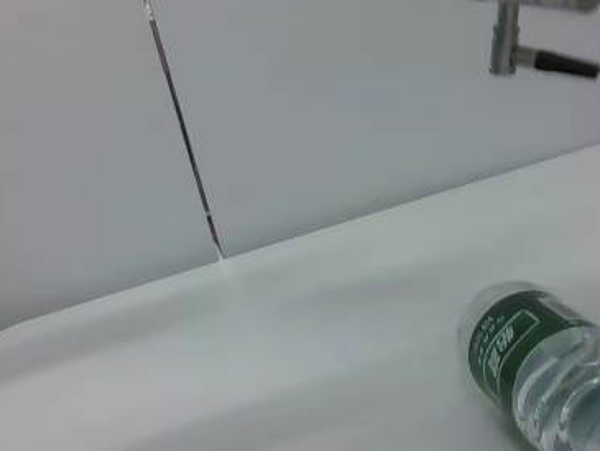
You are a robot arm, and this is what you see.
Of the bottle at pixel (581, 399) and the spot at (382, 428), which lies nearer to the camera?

bottle at pixel (581, 399)

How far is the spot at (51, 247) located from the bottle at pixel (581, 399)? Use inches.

21.2

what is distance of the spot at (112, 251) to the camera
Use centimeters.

84.0

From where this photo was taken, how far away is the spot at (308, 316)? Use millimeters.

683

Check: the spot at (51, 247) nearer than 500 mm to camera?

No

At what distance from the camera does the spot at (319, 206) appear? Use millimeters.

873

